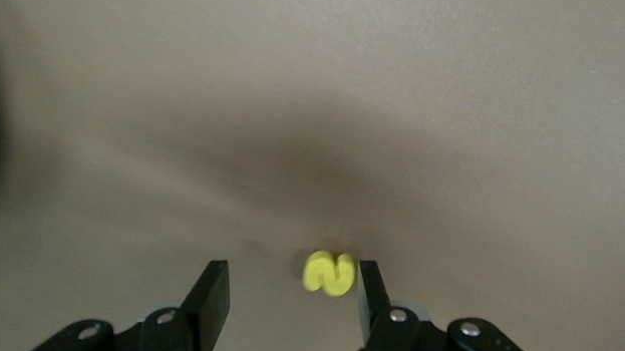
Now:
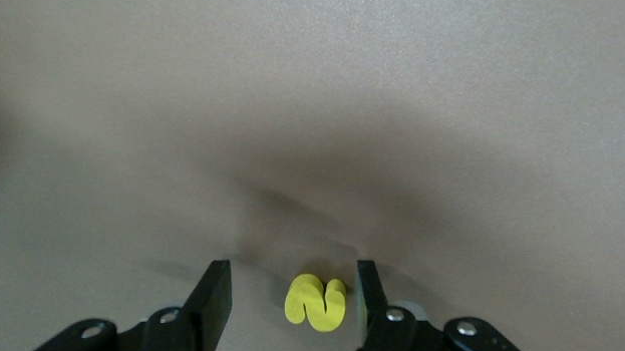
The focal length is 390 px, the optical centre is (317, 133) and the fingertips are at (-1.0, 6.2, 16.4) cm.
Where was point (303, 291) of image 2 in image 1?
[318, 265]
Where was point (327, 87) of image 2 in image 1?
[320, 90]
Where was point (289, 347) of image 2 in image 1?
[308, 310]
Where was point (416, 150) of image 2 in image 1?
[406, 150]
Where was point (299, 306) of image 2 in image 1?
[315, 277]
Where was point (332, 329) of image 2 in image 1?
[343, 292]
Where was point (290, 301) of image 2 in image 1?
[307, 273]
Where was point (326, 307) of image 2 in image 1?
[338, 276]
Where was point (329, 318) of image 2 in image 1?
[341, 284]
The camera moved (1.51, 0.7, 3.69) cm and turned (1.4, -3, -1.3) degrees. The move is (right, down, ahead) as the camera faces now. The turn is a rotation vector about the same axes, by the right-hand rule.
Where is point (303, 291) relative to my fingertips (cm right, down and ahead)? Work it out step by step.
Match in image 1: (318, 265)
Lens distortion: small
Without the rotation = (318, 265) rotated by (-1.4, 3, 1.3) degrees = (335, 276)
Parallax in x = 335 − 303 = 32 px
Pixels from centre = 335 − 317 = 18 px
Depth = (focal length × move right − pixels from centre × move ahead) ÷ parallax = (390 × 1.51 − 18 × 3.69) ÷ 32 = (588.9 − 66.42) ÷ 32 = 522.48 ÷ 32 = 16.3 cm
Right of the camera = (x − centre x) × depth ÷ focal length = (303 − 317) × 16.3 ÷ 390 = -0.6 cm
Down from the camera = (y − centre y) × depth ÷ focal length = (291 − 133) × 16.3 ÷ 390 = 6.6 cm
From the fingertips = (right, down, depth) − fingertips = (-0.6, 6.6, 16.3) − (-1.0, 6.2, 16.4) = (0.4, 0.4, -0.1) cm
Would closing now pinch that exact spot? yes
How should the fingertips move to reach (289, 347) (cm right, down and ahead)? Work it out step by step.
Match in image 1: (308, 310)
Lens distortion: small
Without the rotation = (308, 310) rotated by (-1.4, 3, 1.3) degrees = (324, 322)
Parallax in x = 324 − 289 = 35 px
Pixels from centre = 324 − 317 = 7 px
Depth = (focal length × move right − pixels from centre × move ahead) ÷ parallax = (390 × 1.51 − 7 × 3.69) ÷ 35 = (588.9 − 25.83) ÷ 35 = 563.07 ÷ 35 = 16.1 cm
Right of the camera = (x − centre x) × depth ÷ focal length = (289 − 317) × 16.1 ÷ 390 = -1.2 cm
Down from the camera = (y − centre y) × depth ÷ focal length = (347 − 133) × 16.1 ÷ 390 = 8.8 cm
From the fingertips = (right, down, depth) − fingertips = (-1.2, 8.8, 16.1) − (-1.0, 6.2, 16.4) = (-0.2, 2.6, -0.3) cm
Would closing now pinch that exact spot? no
